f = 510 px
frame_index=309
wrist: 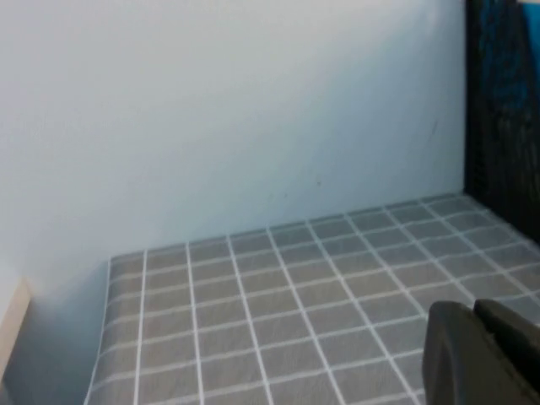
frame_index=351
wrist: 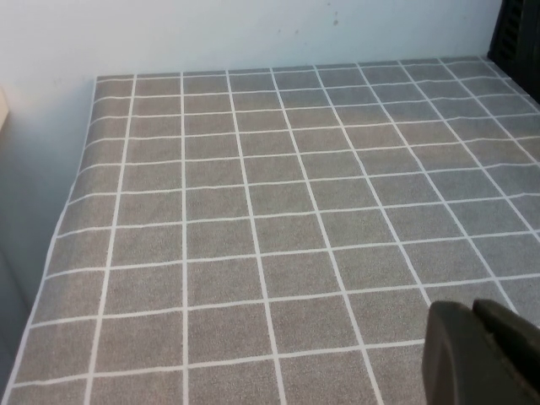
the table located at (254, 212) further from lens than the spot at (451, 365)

yes

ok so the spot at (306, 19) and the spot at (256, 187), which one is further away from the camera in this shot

the spot at (306, 19)

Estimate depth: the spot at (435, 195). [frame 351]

about 390 mm

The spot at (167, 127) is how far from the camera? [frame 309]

about 531 mm

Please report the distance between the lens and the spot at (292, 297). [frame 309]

about 477 mm

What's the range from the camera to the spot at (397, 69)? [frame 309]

about 554 mm

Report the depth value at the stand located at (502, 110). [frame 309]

about 530 mm

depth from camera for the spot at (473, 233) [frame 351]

about 358 mm

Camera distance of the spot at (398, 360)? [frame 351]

about 281 mm

